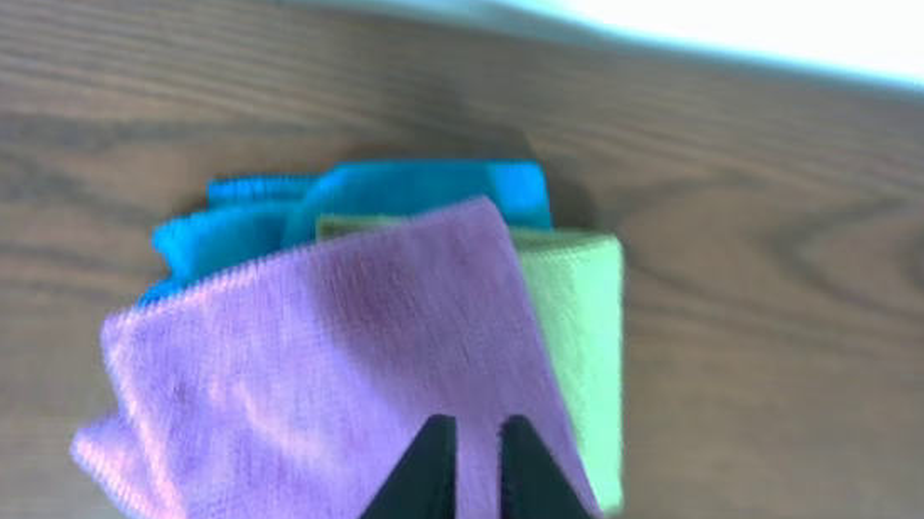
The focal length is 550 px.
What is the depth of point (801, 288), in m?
0.316
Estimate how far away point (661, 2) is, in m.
0.307
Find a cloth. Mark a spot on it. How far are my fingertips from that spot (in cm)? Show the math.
Where the fingertips would meet: pixel (467, 440), depth ≈ 9.5 cm
Cloth: pixel (287, 369), depth ≈ 18.1 cm
Ahead = object depth - fingertip depth = 18.1 - 9.5 = 8.6 cm
Right of the fingertips ≈ -6.1 cm
Down from the fingertips ≈ 0.7 cm
Straight-line distance = sqrt(ahead^2 + right^2 + down^2) = sqrt(8.6^2 + (-6.1)^2 + 0.7^2) = 10.6 cm
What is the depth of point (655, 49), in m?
0.322
